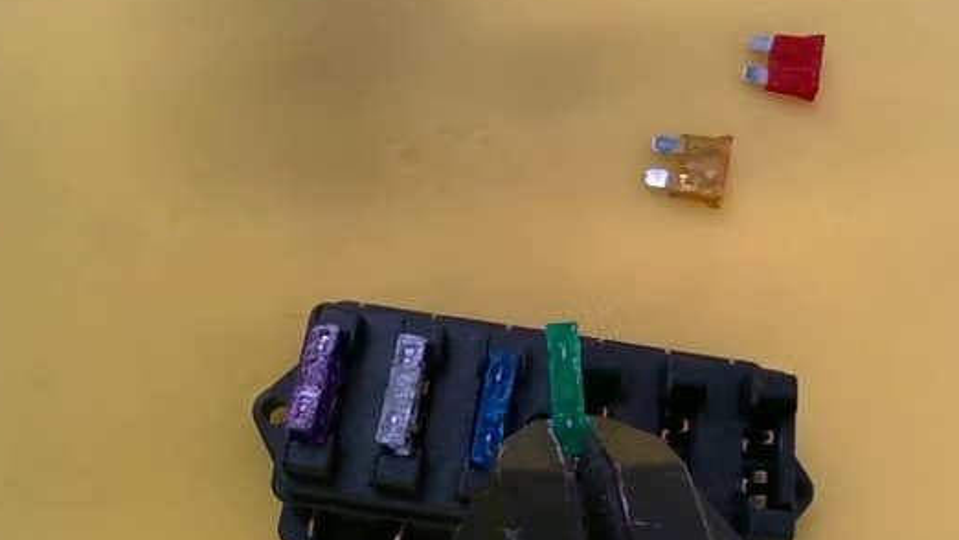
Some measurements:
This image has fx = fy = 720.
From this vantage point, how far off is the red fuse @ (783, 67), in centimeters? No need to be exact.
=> Approx. 18 cm.
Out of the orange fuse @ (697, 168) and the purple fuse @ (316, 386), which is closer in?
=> The purple fuse.
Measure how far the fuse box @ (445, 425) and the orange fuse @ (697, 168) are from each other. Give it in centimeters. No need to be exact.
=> Approx. 9 cm.
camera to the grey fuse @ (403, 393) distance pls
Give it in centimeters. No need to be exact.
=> Approx. 12 cm.
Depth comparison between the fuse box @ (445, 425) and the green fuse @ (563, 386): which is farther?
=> The fuse box.
